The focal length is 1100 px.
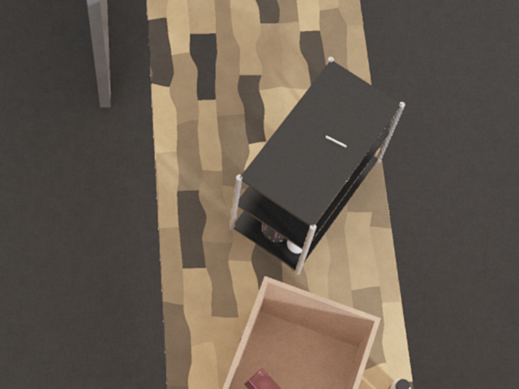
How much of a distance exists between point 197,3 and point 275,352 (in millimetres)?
937

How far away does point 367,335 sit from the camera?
2361 mm

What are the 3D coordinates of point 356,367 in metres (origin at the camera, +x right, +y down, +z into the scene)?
(0.208, 0.371, 2.353)

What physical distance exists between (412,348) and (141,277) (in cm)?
82.9

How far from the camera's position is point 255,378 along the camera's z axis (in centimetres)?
231.2

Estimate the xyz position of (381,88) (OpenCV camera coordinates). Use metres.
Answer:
(0.397, -0.344, 3.566)

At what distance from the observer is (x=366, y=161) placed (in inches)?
99.22

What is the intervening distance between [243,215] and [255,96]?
1.074ft

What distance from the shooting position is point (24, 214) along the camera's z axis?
10.848 ft

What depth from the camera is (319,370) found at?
8.133 feet

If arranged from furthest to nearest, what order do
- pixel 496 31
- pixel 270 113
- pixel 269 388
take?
pixel 496 31 > pixel 270 113 > pixel 269 388

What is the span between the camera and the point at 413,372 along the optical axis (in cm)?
321.2

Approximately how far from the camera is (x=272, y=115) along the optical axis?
2720 mm

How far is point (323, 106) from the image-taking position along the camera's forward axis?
2402mm

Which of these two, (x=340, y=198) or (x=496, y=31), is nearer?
(x=340, y=198)

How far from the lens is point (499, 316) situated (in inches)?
129.87

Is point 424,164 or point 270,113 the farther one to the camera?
point 424,164

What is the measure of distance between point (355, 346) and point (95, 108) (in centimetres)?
135.5

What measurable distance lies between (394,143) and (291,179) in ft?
4.027

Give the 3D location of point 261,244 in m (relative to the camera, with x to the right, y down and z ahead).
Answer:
(0.005, 0.117, 2.578)

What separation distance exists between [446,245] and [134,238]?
3.132 feet

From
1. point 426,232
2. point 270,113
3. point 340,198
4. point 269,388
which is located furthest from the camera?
point 426,232
